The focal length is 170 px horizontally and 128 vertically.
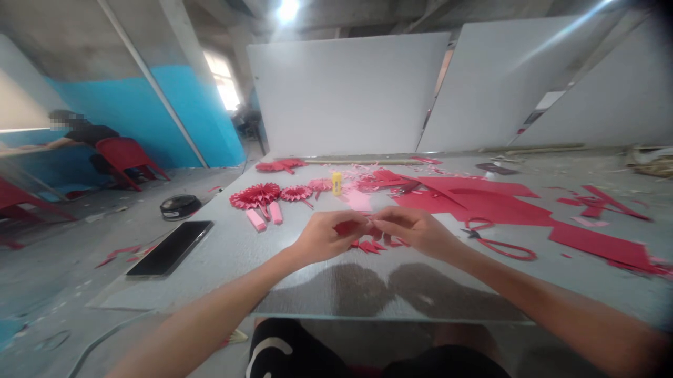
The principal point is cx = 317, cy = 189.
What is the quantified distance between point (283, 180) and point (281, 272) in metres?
0.49

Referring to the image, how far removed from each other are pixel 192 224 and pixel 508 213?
81.4 centimetres

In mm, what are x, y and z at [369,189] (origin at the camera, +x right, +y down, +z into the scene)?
(171, 0, 554)

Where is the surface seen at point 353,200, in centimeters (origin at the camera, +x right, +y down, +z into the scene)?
(10.7, 4.5, 50.5)

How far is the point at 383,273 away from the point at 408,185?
40.6 centimetres

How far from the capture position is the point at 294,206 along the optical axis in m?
0.49

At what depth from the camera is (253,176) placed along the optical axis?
72.1 centimetres

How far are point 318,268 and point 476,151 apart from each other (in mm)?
1204

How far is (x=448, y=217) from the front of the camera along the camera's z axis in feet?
1.35

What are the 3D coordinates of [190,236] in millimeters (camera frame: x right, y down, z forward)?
(-336, 166, 442)

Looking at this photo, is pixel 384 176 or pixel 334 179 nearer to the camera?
pixel 334 179

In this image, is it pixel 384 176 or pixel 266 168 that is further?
pixel 266 168

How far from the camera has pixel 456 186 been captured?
1.783 ft

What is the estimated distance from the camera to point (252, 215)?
43.5 cm

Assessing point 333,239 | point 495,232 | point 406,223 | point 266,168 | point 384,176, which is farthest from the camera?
point 266,168

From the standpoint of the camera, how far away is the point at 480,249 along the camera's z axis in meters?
0.32

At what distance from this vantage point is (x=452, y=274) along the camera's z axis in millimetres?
277

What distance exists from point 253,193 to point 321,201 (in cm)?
21.2

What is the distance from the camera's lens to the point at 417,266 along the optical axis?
11.56 inches

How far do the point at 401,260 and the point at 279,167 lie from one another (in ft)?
2.18

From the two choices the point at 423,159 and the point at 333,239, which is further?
the point at 423,159

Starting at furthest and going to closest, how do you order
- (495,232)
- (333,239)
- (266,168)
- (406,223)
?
(266,168) → (495,232) → (406,223) → (333,239)

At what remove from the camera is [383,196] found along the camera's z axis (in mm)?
515
